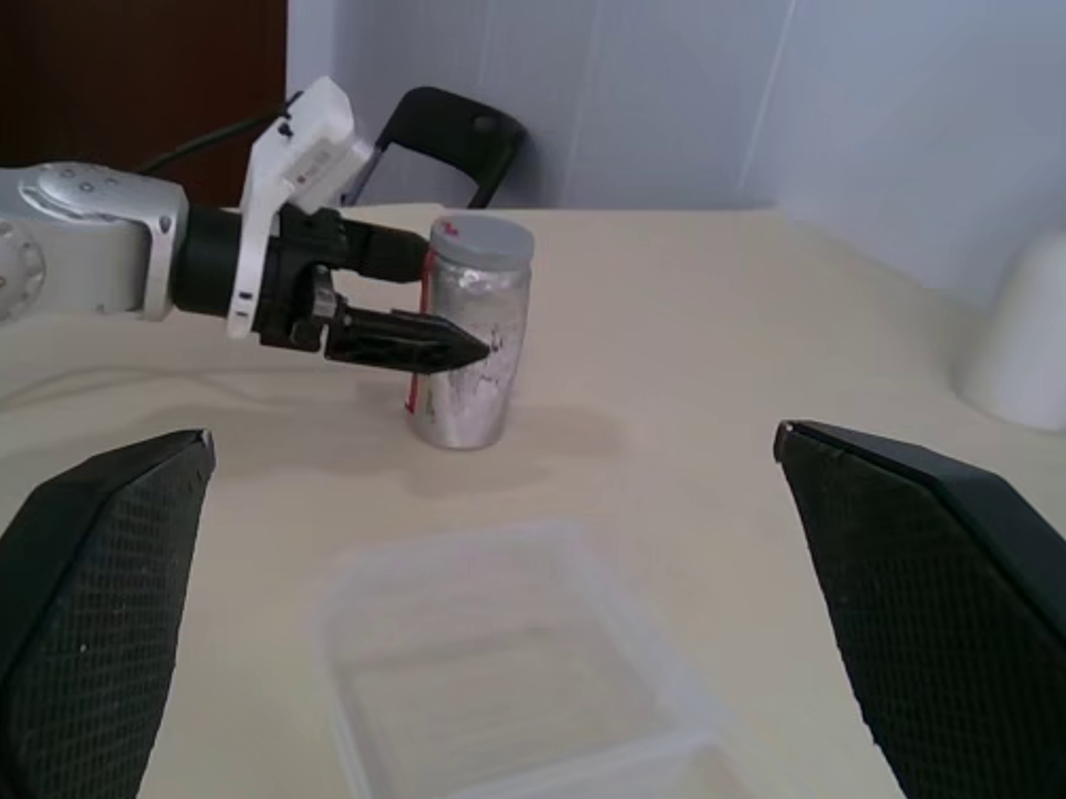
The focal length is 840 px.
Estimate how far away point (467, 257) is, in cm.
38.5
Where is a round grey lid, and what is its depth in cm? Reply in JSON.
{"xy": [469, 240], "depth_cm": 39.1}
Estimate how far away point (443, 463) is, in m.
0.412
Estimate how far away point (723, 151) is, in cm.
91.3
